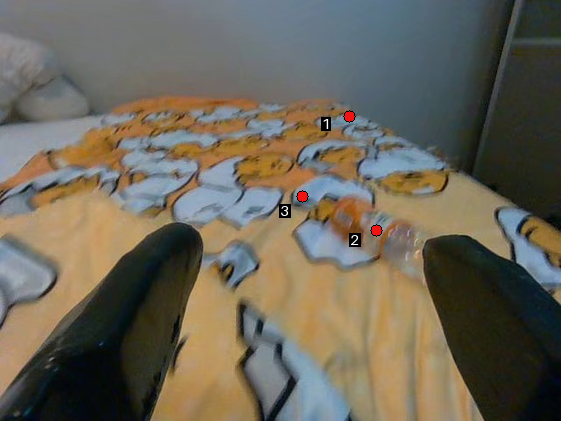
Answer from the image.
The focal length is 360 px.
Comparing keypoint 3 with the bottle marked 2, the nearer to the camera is the bottle marked 2.
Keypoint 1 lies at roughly 41 in from the camera.
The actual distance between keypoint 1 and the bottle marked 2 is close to 28 in.
